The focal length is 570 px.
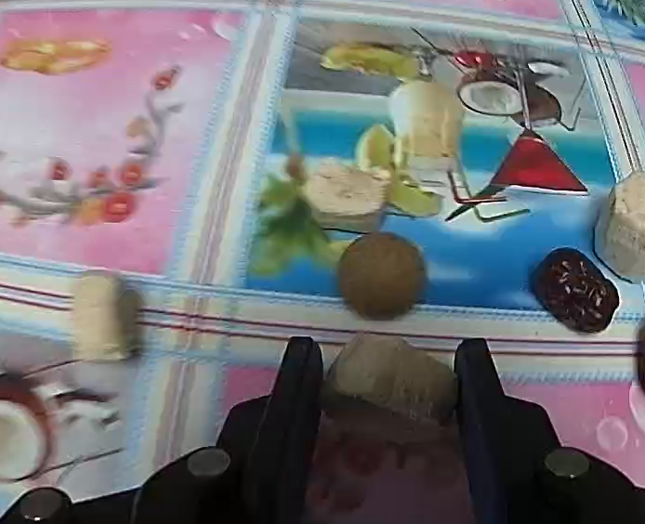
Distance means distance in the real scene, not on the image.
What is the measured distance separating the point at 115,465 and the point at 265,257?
7.2cm

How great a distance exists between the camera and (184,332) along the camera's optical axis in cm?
15.2

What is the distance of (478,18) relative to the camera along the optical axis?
233mm

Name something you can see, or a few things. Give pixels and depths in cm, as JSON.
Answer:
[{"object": "small round brown-green fruit", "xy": [382, 275], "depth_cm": 14.9}, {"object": "pale flat chunk", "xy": [345, 195], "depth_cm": 16.1}, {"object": "pale beige cut chunk", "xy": [392, 384], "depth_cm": 11.1}]

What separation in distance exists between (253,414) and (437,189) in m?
0.107

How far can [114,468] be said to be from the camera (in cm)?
13.0

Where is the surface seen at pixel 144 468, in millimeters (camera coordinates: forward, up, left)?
(131, -51, 45)

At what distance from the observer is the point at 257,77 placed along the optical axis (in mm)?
205

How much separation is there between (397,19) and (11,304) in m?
0.187

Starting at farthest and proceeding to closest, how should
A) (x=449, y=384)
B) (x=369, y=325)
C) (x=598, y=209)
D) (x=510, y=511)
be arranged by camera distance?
1. (x=598, y=209)
2. (x=369, y=325)
3. (x=449, y=384)
4. (x=510, y=511)

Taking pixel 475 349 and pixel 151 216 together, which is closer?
pixel 475 349

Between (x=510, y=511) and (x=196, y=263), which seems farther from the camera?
(x=196, y=263)

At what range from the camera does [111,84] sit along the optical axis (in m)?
0.202

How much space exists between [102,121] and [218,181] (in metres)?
0.054

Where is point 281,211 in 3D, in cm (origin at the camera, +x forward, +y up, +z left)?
(17.4, 1.5, 1.3)

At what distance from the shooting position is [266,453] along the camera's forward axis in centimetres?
8.8

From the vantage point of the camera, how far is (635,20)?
245mm

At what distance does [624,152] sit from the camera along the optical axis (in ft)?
0.636
